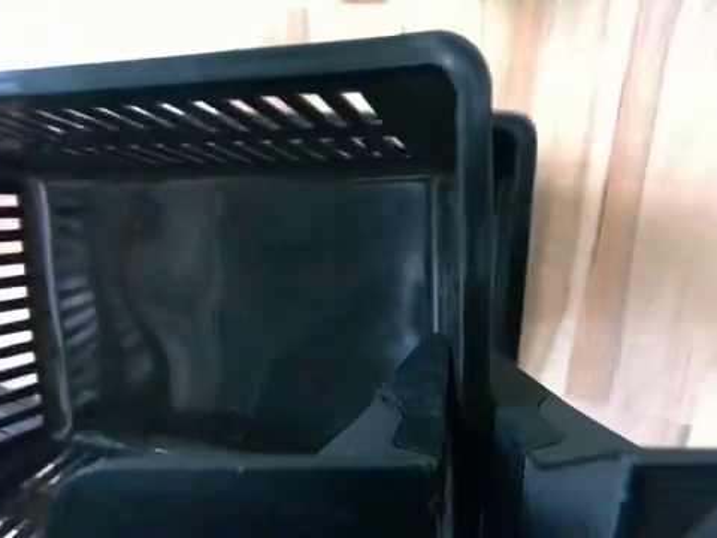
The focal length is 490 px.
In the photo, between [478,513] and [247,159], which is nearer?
[478,513]

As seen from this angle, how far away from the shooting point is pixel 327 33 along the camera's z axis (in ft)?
0.676

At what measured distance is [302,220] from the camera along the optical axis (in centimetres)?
18.0

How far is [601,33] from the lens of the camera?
0.164 meters

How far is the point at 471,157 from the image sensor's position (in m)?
0.072

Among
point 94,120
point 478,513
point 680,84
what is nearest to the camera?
point 478,513

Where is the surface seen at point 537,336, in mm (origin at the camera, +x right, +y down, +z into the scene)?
(73, 28, 190)

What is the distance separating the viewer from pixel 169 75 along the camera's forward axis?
0.309 feet

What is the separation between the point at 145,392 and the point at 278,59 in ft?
0.570

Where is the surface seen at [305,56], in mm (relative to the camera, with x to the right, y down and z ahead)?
(-9, -36, 84)

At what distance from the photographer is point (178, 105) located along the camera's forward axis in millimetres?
110

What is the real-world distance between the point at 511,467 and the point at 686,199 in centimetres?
15.3

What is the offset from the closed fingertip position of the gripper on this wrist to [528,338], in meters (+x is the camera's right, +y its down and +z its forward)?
(0.047, 0.008, 0.083)

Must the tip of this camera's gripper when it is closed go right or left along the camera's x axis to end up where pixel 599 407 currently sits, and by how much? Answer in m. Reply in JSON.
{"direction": "right", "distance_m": 0.077}

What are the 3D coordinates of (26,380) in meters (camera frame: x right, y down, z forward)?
(-0.138, 0.047, 0.216)

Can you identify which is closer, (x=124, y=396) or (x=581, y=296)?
(x=581, y=296)

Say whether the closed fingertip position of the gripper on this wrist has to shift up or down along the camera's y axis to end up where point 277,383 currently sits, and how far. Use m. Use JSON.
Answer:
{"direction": "down", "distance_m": 0.025}

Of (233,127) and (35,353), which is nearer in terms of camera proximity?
(233,127)

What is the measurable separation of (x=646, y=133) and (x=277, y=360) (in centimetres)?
16.2

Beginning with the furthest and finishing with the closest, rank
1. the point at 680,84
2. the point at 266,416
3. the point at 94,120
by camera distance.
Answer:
the point at 266,416 → the point at 680,84 → the point at 94,120

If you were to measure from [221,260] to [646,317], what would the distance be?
167 millimetres

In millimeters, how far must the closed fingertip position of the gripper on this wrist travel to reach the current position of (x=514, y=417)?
43

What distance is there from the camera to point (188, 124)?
126 mm

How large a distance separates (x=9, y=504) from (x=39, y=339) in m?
0.064

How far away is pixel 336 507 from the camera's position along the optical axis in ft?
0.115

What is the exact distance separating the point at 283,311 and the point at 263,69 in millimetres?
114

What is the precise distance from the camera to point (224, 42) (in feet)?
0.749
